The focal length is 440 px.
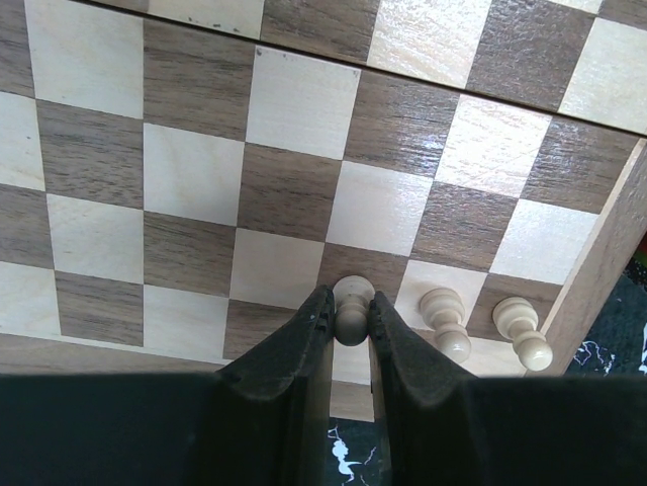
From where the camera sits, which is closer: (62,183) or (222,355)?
(62,183)

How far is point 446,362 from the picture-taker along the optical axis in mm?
82

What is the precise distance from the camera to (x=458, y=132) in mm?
134

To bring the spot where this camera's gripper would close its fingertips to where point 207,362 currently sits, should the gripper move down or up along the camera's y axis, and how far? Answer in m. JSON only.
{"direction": "down", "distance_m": 0.029}

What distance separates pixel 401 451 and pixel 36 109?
0.141 m

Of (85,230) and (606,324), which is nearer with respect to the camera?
(85,230)

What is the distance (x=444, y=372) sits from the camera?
76mm

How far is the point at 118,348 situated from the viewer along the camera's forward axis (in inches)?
6.95

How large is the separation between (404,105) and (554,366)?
127 millimetres

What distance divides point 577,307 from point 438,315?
0.059 m

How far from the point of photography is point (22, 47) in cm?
12.7

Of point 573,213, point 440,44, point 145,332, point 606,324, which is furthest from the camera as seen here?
point 606,324

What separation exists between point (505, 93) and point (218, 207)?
0.097 m

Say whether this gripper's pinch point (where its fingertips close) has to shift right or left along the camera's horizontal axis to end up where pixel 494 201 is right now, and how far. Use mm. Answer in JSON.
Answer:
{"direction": "right", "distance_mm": 49}

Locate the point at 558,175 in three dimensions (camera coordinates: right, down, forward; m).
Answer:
(0.078, -0.022, 0.139)

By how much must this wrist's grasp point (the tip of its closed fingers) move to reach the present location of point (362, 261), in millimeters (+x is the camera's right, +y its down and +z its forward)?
(5, -12, 7)

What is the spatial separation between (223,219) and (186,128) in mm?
31

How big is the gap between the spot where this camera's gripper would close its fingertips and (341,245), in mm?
19

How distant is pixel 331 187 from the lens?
0.471 ft

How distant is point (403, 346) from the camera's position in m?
0.092

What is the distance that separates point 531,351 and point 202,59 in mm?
138

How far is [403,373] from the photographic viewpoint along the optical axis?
3.00 inches

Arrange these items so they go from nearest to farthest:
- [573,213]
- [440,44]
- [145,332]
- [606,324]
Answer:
[440,44] → [573,213] → [145,332] → [606,324]

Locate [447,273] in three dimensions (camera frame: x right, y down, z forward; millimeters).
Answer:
(45, 11, 157)

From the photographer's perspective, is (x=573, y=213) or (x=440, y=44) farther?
(x=573, y=213)

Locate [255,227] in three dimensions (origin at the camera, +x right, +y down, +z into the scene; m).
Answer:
(-0.023, -0.005, 0.151)

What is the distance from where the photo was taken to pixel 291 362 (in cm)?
8.4
